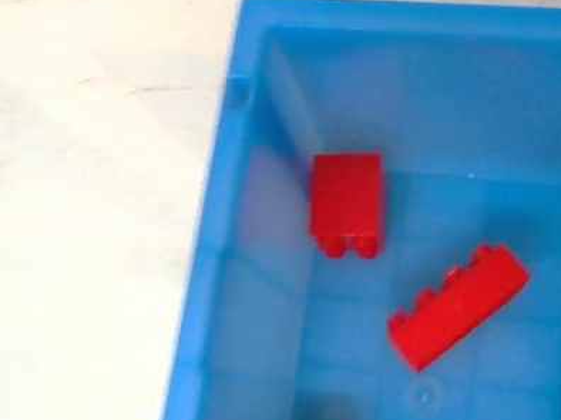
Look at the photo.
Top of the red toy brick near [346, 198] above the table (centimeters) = 3.6
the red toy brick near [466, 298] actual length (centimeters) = 6.2
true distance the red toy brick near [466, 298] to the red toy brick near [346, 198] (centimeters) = 6.9
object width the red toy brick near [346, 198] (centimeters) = 3.2
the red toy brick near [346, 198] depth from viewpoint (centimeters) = 25.0
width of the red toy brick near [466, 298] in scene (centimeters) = 2.1
